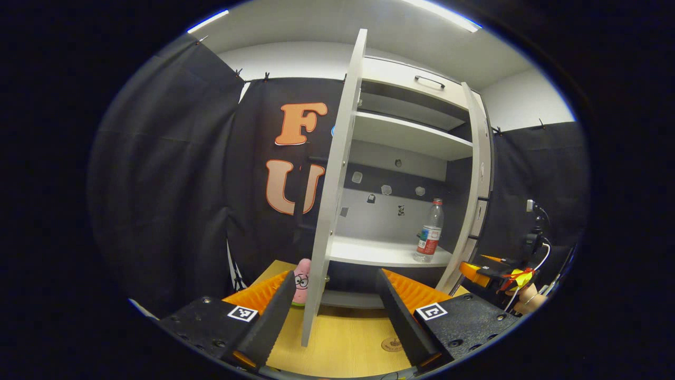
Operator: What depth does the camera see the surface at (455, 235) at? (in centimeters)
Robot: About 51.3 centimetres
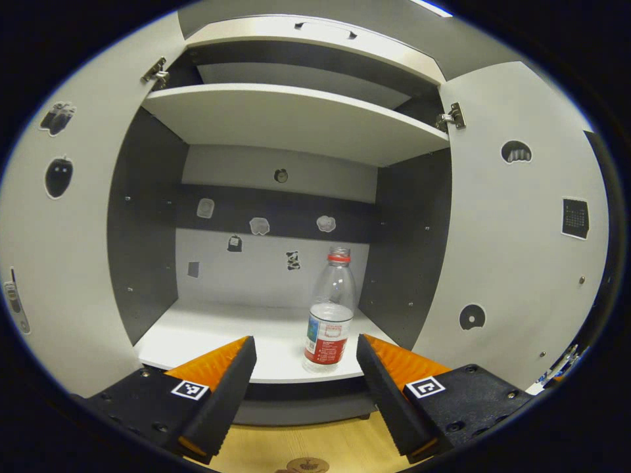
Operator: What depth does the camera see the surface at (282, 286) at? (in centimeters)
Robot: About 49.8 centimetres
